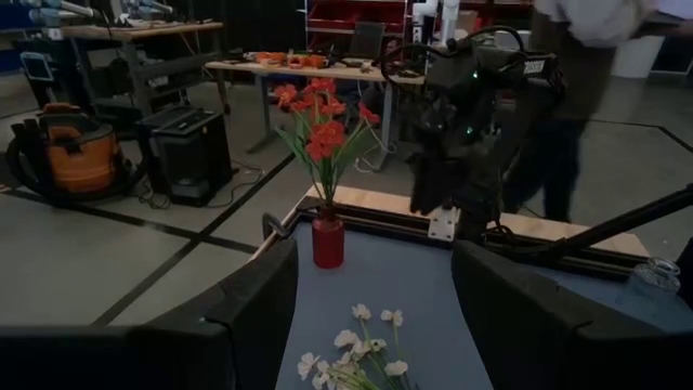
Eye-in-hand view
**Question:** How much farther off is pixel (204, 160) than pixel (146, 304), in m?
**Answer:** 0.72

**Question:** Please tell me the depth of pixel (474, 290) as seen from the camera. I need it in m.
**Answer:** 0.09

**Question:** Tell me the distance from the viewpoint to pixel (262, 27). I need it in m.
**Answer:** 4.15

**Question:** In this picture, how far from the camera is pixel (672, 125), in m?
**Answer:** 3.97

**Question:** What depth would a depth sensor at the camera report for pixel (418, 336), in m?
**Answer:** 0.53

